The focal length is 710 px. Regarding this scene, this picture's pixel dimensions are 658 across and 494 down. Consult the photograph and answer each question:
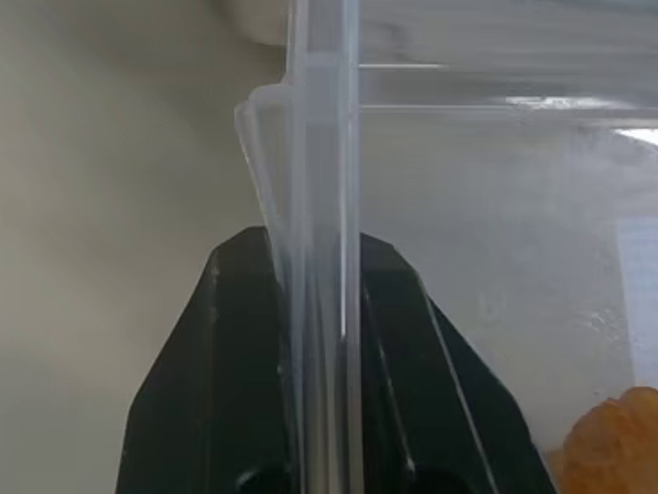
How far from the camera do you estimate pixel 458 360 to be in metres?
0.07

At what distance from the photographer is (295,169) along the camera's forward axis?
8.0 cm

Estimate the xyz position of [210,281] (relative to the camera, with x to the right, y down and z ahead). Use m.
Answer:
(-0.013, 0.004, 0.074)

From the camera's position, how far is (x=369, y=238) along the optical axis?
8.3 centimetres

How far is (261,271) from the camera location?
7.6 centimetres

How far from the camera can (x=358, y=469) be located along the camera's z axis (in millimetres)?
71

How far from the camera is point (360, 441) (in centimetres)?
7.1

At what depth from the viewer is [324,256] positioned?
0.08 meters

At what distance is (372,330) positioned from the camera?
0.239ft

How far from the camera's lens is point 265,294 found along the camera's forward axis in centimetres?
7.2

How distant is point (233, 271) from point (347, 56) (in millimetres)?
29

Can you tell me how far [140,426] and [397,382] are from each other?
2.4 centimetres

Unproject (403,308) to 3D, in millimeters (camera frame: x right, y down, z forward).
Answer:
(7, 6, 75)

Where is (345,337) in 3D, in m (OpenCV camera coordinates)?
(0.002, 0.009, 0.075)
